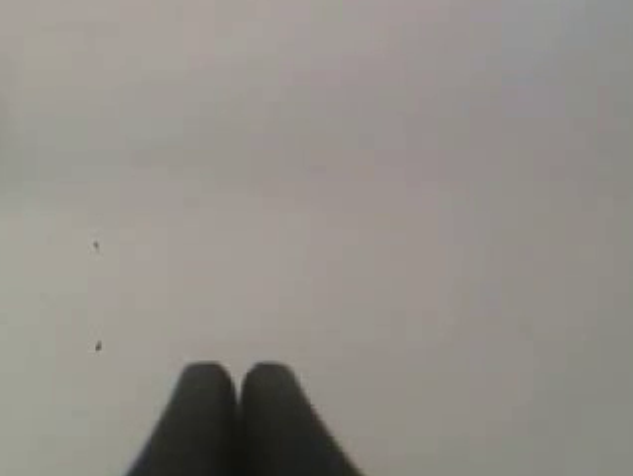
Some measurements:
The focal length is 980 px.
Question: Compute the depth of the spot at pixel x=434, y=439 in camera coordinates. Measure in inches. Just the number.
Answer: 13.0

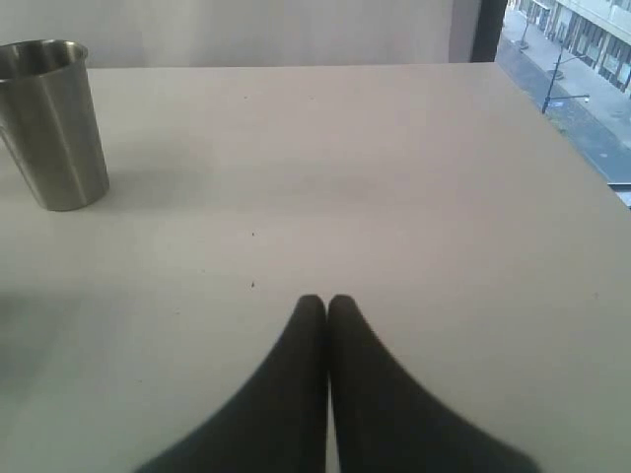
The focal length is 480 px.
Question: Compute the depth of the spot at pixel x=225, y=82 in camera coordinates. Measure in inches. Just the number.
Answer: 27.1

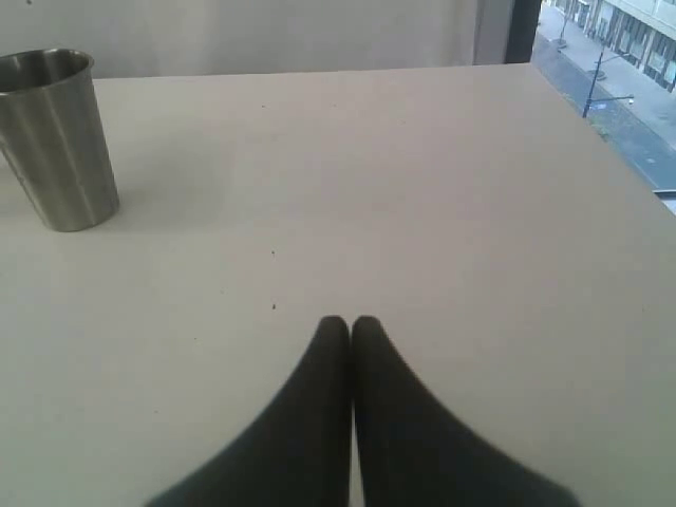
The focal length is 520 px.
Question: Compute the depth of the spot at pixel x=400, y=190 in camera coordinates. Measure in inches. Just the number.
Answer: 18.9

